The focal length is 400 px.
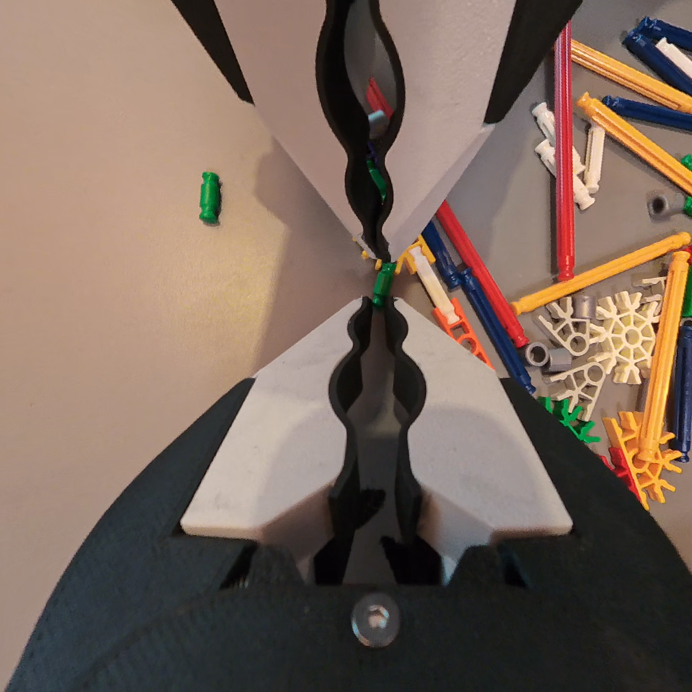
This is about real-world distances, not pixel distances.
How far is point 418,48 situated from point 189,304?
0.367ft

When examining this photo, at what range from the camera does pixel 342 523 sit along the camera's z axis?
7.5 cm

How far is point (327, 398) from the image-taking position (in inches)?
3.53

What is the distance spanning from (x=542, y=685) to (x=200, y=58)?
8.05 inches

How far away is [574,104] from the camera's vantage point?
0.165 m

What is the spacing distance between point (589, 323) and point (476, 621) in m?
0.138

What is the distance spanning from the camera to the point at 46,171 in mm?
153

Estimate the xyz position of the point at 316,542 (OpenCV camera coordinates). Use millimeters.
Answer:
(-5, 35, 73)

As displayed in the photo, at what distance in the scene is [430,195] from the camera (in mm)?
106

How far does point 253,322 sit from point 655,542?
13.1 cm

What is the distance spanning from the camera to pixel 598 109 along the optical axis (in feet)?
0.504

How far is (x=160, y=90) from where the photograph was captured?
0.158m

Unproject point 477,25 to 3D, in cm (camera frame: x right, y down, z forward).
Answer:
(2.4, -5.9, 7.0)

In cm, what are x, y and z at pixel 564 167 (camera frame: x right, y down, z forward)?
(8.9, -7.2, 15.2)

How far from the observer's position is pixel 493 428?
3.10 inches

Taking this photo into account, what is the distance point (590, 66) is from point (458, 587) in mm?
211

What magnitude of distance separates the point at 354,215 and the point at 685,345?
14.0 centimetres

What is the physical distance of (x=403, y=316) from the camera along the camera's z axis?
119 mm
